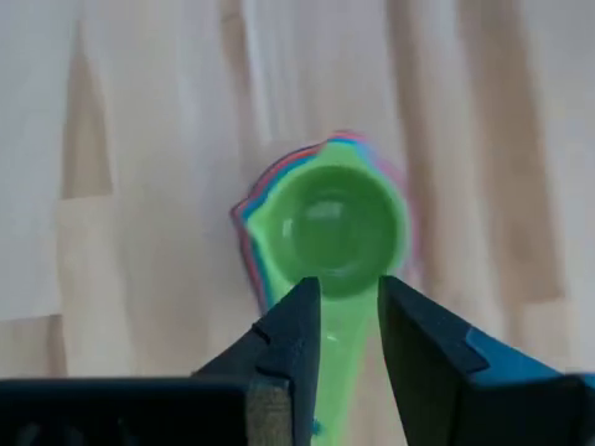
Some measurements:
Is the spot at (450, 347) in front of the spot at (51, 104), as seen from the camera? yes
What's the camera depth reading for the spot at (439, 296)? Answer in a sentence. I'd say 23.9 cm.
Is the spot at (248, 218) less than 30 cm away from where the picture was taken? yes
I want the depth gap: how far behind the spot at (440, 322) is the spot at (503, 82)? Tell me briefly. 16.8 cm, approximately.
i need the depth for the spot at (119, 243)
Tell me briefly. Depth: 25.2 cm.
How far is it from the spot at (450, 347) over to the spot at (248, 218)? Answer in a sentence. They're about 12.8 cm apart.
